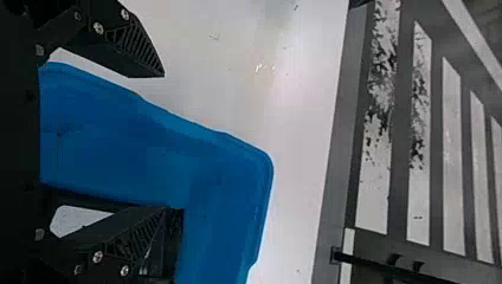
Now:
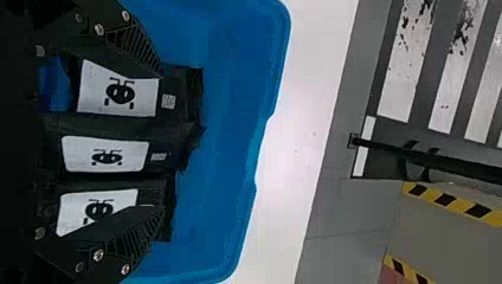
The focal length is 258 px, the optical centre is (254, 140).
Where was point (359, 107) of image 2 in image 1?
[337, 220]
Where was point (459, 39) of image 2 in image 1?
[416, 156]
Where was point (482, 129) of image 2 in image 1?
[458, 241]
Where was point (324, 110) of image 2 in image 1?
[307, 244]
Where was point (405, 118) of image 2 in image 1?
[383, 230]
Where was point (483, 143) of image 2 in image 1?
[464, 256]
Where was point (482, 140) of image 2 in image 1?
[461, 252]
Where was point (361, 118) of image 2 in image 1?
[341, 231]
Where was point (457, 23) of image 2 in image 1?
[411, 142]
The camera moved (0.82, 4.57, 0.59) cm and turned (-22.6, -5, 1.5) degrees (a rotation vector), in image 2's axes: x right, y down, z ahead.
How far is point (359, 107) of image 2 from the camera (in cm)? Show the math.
Match in image 1: (337, 220)
Lens distortion: small
With the camera's turn undone = (337, 220) rotated by (22.6, 5, -1.5) degrees = (360, 114)
Parallax in y = 114 - 107 = 7 px, too small to triangulate
Depth ~ 163.2 cm
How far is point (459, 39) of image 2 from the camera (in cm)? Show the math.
Match in image 1: (416, 156)
Lens distortion: small
With the camera's turn undone = (416, 156) rotated by (22.6, 5, -1.5) degrees = (460, 43)
Parallax in y = 43 - 39 = 4 px, too small to triangulate
Depth ~ 210.3 cm
